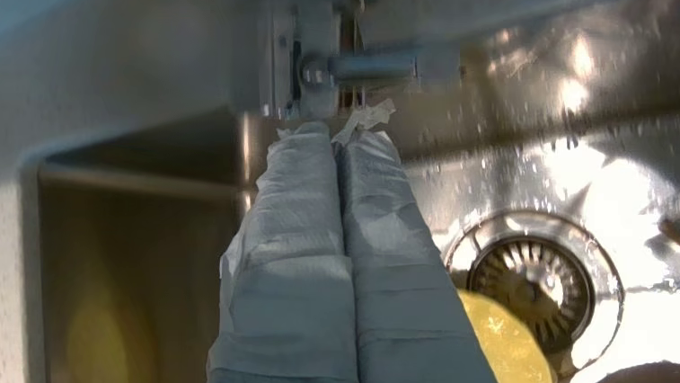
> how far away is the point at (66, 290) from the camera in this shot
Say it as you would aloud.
thirty-seven centimetres
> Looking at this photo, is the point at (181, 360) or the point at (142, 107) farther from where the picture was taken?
the point at (181, 360)
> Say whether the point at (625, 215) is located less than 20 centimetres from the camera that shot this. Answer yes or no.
no
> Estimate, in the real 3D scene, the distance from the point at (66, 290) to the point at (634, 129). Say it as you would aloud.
thirty-eight centimetres
